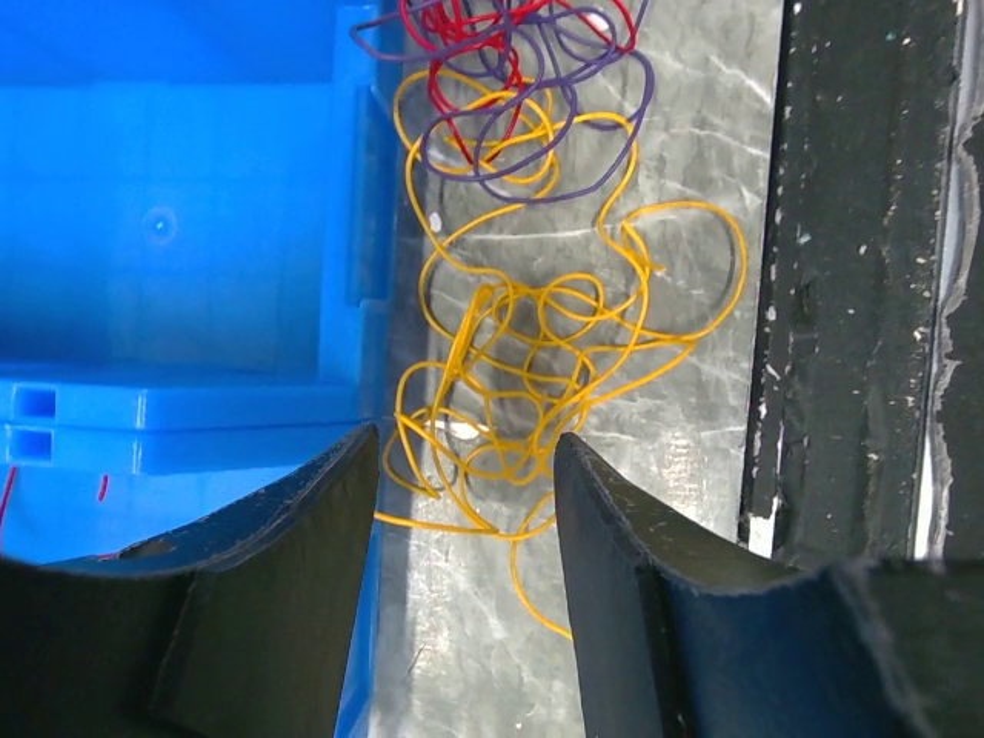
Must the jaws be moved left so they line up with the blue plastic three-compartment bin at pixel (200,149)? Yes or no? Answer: yes
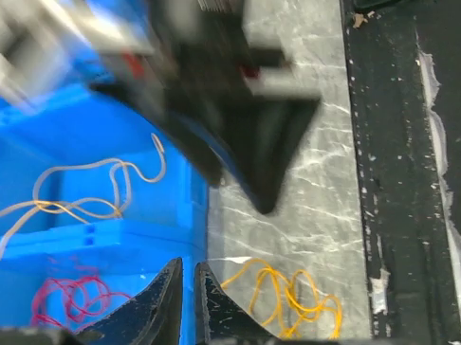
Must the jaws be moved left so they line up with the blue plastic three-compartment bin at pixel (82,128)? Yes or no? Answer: yes
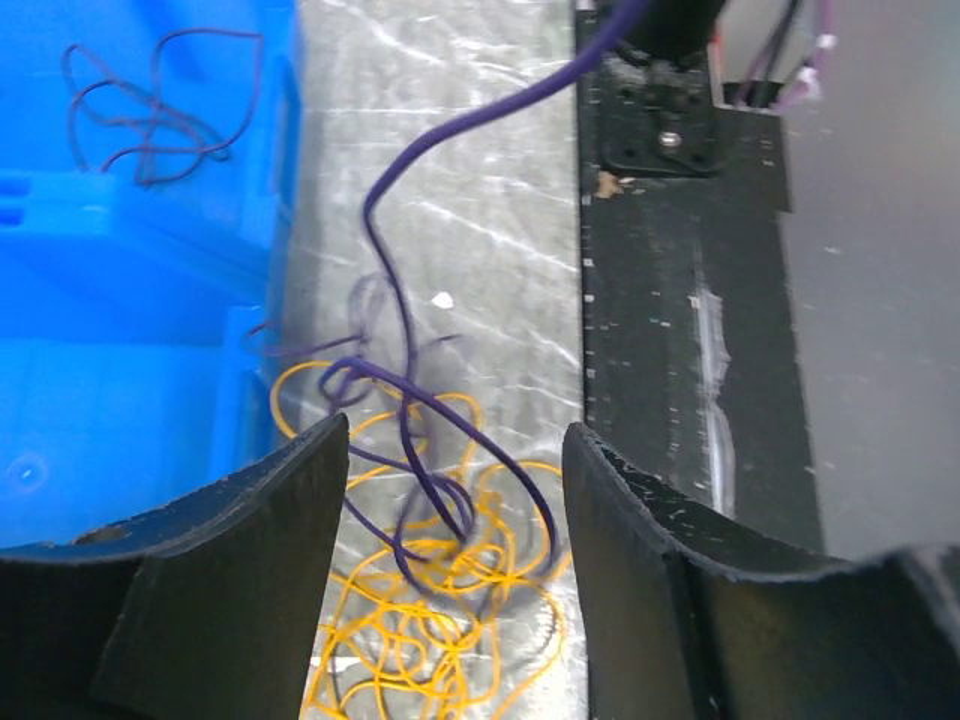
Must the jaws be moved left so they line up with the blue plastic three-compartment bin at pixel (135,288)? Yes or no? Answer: yes
